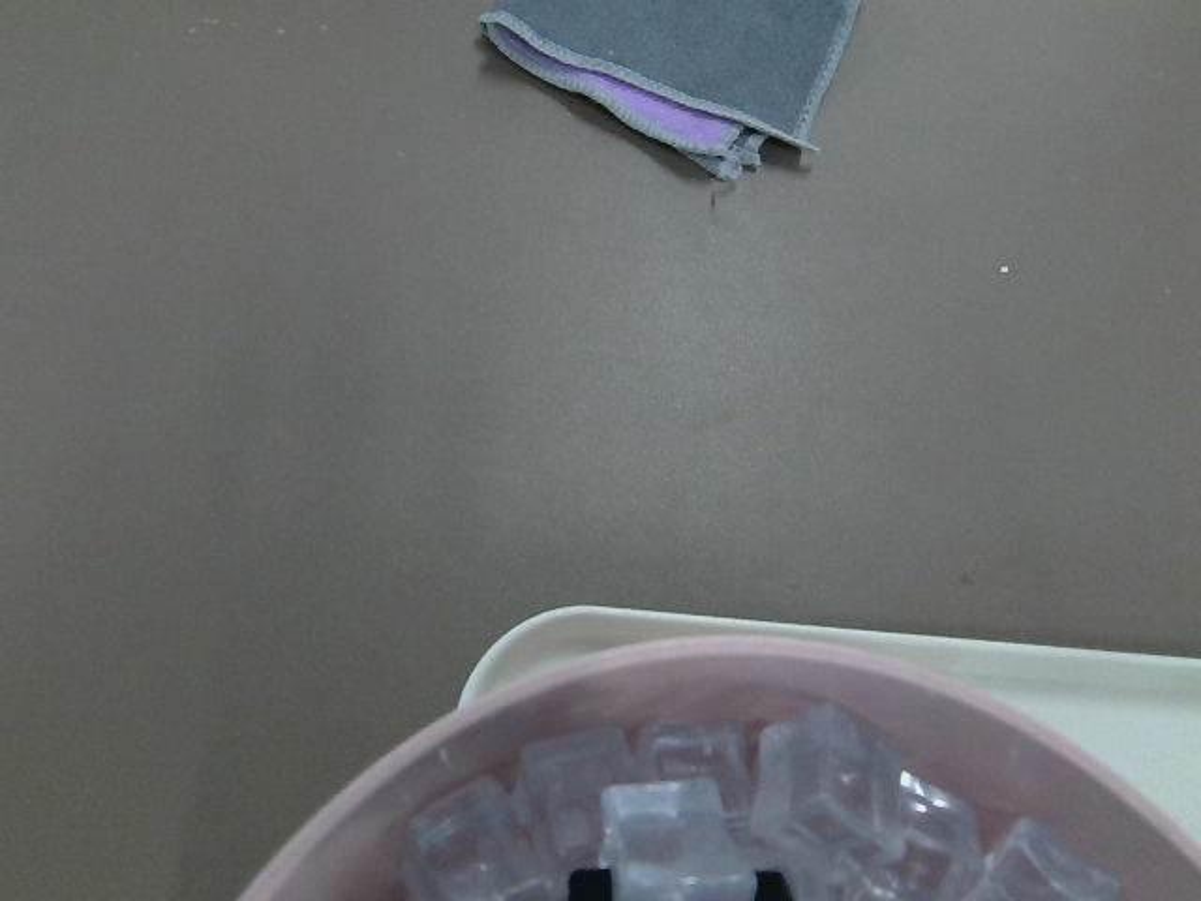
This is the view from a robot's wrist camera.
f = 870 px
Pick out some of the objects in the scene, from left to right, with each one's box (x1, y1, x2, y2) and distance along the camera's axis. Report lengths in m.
- pink bowl: [242, 636, 1201, 901]; 0.171 m
- white tray: [460, 606, 1201, 841]; 0.253 m
- gray cloth: [484, 0, 859, 148]; 0.344 m

